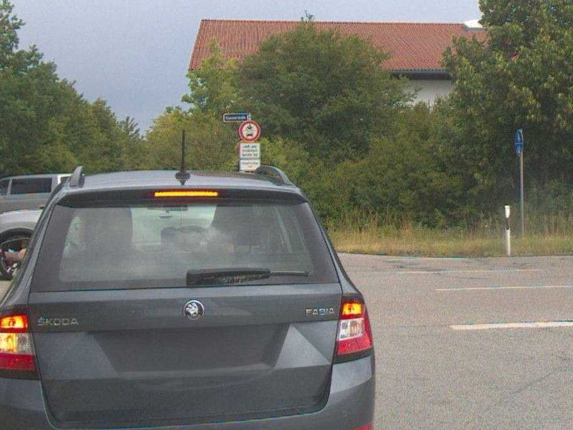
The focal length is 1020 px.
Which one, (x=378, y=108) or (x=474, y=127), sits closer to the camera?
(x=474, y=127)

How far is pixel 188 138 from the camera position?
1392 inches

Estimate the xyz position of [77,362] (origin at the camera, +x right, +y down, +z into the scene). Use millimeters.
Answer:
(-742, 501, 3818)

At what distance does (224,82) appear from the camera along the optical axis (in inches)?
1806

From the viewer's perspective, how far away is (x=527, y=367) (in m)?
7.65

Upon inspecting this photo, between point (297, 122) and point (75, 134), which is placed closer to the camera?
point (297, 122)

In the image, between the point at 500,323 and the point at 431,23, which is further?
the point at 431,23

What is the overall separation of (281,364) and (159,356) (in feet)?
1.51

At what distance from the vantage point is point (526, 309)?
1089cm

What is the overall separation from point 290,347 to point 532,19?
88.0 feet

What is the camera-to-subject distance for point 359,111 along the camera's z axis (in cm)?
3575

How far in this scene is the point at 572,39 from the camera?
29.1 meters

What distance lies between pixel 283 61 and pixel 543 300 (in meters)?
25.6

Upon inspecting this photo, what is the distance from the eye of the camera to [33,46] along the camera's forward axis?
46.3 metres

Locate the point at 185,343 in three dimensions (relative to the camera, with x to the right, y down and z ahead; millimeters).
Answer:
(-374, 456, 3932)

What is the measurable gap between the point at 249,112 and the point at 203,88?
593cm

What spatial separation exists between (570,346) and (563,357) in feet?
1.30

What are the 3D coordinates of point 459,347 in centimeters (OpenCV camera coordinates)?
(147, 107, 857)

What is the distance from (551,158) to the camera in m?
29.3

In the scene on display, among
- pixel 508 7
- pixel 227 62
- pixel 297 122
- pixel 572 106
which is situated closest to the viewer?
pixel 572 106

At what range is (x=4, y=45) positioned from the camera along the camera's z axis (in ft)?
149

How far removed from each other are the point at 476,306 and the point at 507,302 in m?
0.45

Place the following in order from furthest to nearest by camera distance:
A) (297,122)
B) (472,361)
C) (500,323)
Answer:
(297,122) > (500,323) > (472,361)
